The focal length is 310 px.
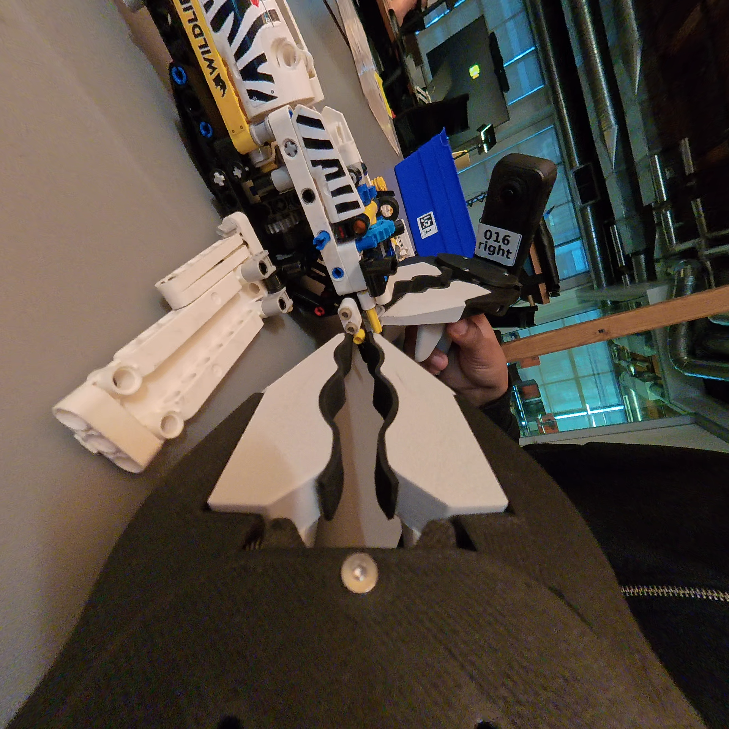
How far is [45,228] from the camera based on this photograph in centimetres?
7.7

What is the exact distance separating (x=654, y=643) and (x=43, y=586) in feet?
0.987

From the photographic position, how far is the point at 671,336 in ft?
10.982

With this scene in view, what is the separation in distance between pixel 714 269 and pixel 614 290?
139.5cm

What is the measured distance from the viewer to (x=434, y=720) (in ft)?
0.121

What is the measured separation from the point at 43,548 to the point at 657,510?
37.3 cm

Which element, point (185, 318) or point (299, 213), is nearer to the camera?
point (185, 318)

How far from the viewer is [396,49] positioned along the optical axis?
1.922 metres

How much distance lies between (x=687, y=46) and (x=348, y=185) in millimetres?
5298

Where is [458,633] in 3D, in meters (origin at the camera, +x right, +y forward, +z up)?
(0.014, 0.044, -0.039)

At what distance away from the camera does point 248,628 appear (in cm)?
4.4

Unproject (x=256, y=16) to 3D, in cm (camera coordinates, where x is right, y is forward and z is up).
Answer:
(-3.3, 9.2, 10.5)

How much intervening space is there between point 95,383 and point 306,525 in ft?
0.197

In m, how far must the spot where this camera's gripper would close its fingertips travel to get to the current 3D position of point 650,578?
0.267

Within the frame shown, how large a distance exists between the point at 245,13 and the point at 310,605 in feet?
0.496

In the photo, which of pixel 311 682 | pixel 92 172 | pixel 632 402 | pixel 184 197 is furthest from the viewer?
pixel 632 402

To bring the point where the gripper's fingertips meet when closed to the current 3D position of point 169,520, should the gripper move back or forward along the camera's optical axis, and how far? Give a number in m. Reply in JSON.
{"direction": "back", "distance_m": 0.091}

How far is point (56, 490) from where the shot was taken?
2.65 inches

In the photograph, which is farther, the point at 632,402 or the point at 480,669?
the point at 632,402

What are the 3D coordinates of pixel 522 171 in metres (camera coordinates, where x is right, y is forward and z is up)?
(0.115, 0.223, 0.141)

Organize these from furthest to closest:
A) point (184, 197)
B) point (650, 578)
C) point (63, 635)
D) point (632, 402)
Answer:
1. point (632, 402)
2. point (650, 578)
3. point (184, 197)
4. point (63, 635)

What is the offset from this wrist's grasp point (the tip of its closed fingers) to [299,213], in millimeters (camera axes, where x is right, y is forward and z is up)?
(-28, -22, 50)

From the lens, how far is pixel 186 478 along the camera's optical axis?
2.73 inches

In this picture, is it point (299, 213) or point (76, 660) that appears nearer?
point (76, 660)

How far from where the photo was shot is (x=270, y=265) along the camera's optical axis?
12.8 centimetres

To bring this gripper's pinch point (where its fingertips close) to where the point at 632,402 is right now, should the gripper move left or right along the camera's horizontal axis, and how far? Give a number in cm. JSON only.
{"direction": "right", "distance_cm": 424.4}

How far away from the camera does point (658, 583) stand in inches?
8.29
